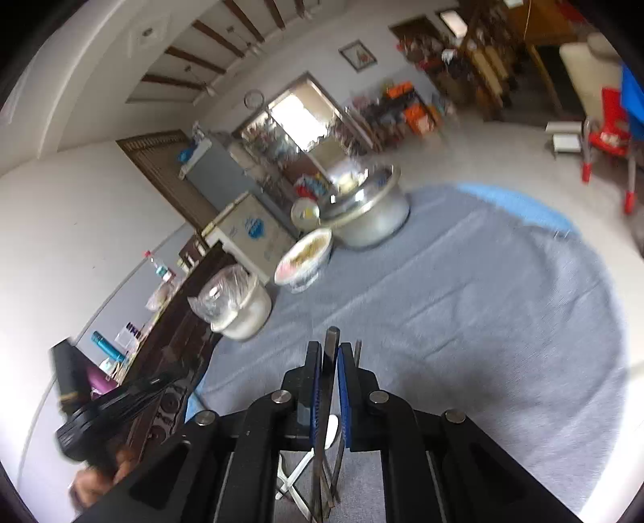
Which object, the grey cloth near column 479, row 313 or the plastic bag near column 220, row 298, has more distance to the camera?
the plastic bag

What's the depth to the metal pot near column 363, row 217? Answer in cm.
45.5 cm

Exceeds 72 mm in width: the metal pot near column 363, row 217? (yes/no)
yes

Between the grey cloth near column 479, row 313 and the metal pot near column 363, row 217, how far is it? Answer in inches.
11.2 in

